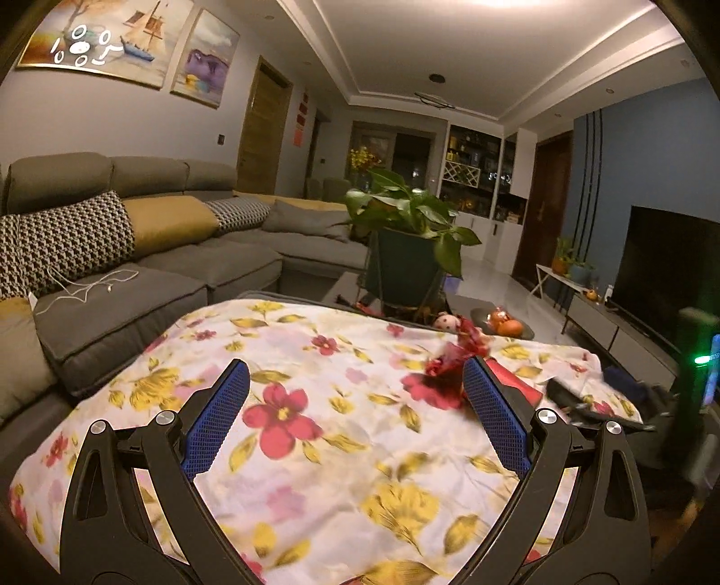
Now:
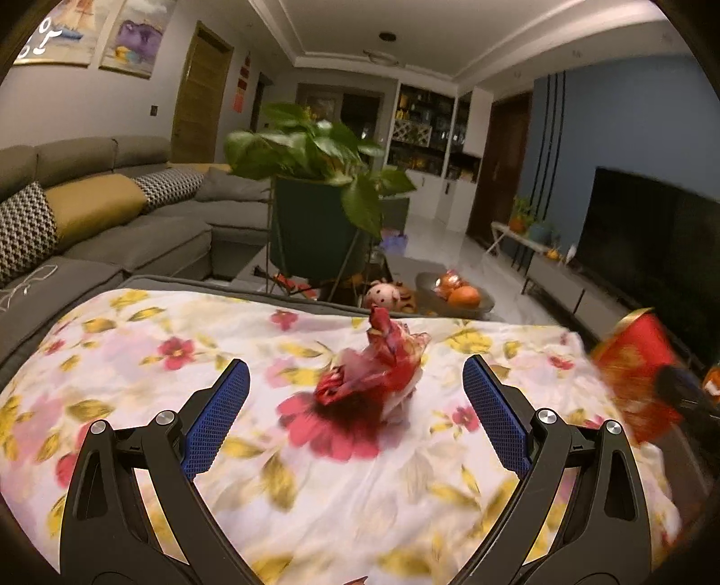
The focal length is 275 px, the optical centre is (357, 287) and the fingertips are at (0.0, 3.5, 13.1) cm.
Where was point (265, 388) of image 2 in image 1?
[390, 369]
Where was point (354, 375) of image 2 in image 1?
[451, 357]
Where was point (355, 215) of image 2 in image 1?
[444, 262]
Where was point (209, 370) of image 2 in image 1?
[352, 357]
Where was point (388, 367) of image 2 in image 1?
[472, 352]
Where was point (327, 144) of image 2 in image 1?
[428, 210]
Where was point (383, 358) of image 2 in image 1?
[469, 347]
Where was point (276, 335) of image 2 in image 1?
[390, 339]
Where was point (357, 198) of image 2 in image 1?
[444, 249]
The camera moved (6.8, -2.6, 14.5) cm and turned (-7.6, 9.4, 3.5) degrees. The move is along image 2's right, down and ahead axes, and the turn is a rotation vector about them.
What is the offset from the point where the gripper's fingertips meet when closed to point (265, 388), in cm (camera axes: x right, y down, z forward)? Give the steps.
Same point in image 1: (390, 369)
Lens distortion: too large to triangulate
Depth by eye ≈ 21.1 cm
Right of the camera ≈ -7.7 cm
Down from the camera ≈ 8.4 cm
Offset = (right, down, depth) - fingertips = (-7.7, 8.4, 21.1) - (0.0, 3.5, 13.1) = (-7.7, 4.9, 8.0) cm
Between the fingers? no
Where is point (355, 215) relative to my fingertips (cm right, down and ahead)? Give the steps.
Same point in image 1: (444, 262)
Lens distortion: too large to triangulate
Depth by eye ≈ 30.2 cm
Right of the camera ≈ -0.2 cm
Down from the camera ≈ -8.1 cm
Offset = (right, down, depth) - fingertips = (-0.2, -8.1, 30.2) - (0.0, 3.5, 13.1) = (-0.2, -11.6, 17.1) cm
Between the fingers? no
